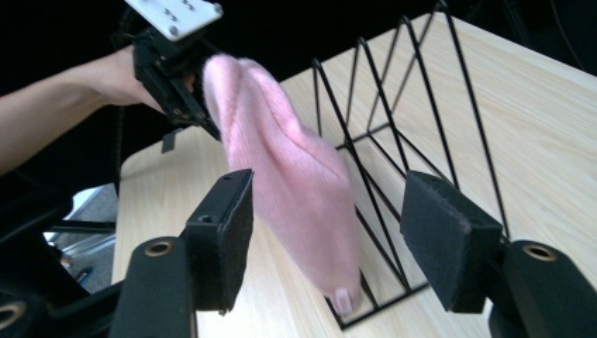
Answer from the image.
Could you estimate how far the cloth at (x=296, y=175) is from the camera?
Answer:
16.7 cm
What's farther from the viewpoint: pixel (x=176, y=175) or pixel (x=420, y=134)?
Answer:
Pixel (x=176, y=175)
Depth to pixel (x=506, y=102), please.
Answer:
35.1 cm
